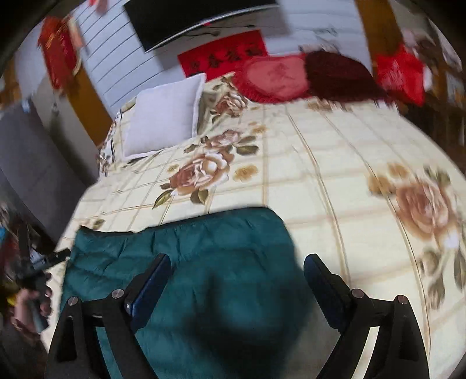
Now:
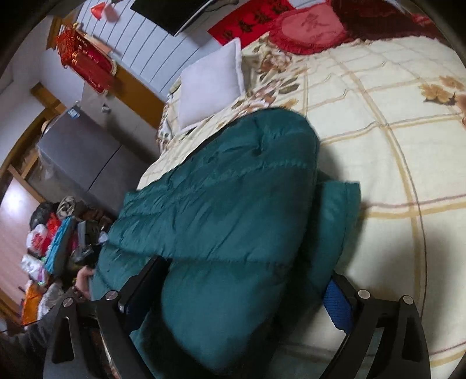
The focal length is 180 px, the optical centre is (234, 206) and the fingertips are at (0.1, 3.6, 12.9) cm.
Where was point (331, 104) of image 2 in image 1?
[290, 185]
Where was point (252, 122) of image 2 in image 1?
[243, 221]
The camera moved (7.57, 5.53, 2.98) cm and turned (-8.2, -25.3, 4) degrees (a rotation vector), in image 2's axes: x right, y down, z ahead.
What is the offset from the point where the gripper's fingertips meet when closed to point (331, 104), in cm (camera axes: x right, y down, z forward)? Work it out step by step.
Same point in image 1: (290, 185)
Lens distortion: too large to triangulate
Depth by eye ≈ 19.5 cm
Right of the camera ≈ 13.6 cm
Down from the camera ≈ -14.4 cm
Offset = (right, down, depth) − fingertips = (13.6, -14.4, 19.5) − (0.1, 3.6, 12.9) = (13.5, -18.0, 6.6) cm
Between the fingers? no
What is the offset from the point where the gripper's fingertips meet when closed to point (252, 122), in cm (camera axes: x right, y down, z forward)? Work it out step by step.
Same point in image 1: (243, 221)
Lens distortion: small
With the camera's turn undone = (243, 221) rotated by (8.2, 25.3, -4) degrees = (331, 191)
Shift in x = 331 − 252 = 79 px
Pixels from centre = 331 − 234 = 97 px
Depth = (focal length × move right − pixels from centre × move ahead) / shift = (180 × 7.57 − 97 × 2.98) / 79 = (1362.6 − 289.06) / 79 = 1073.54 / 79 = 13.6 cm
Right of the camera ≈ 1.5 cm
Down from the camera ≈ -7.0 cm
Offset = (right, down, depth) − fingertips = (1.5, -7.0, 13.6) − (0.1, 3.6, 12.9) = (1.4, -10.6, 0.7) cm
Between the fingers? no
